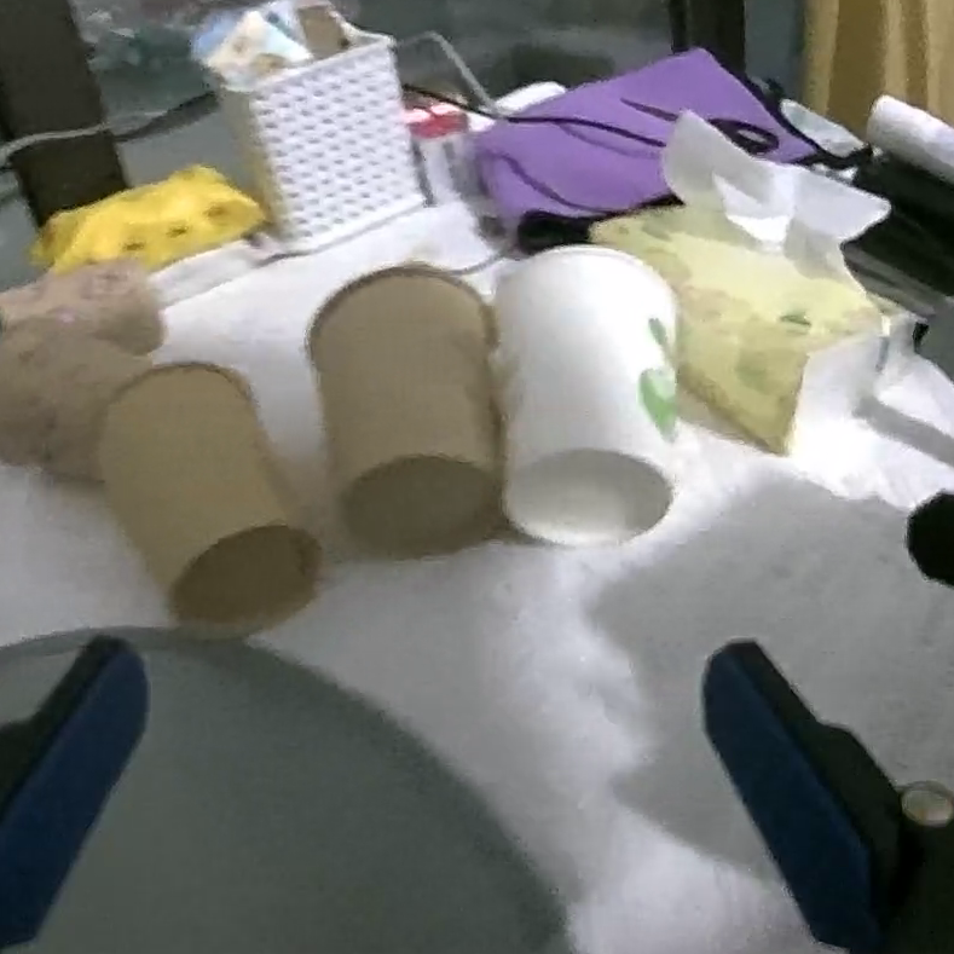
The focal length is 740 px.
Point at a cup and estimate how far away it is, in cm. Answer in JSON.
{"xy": [588, 324], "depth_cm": 23.2}
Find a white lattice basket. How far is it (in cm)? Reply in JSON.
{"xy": [325, 139], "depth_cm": 41.5}
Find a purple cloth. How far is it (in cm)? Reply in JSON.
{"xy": [567, 172], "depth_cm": 40.7}
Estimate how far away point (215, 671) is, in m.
0.231
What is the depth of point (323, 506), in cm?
28.3
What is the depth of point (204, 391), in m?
0.253
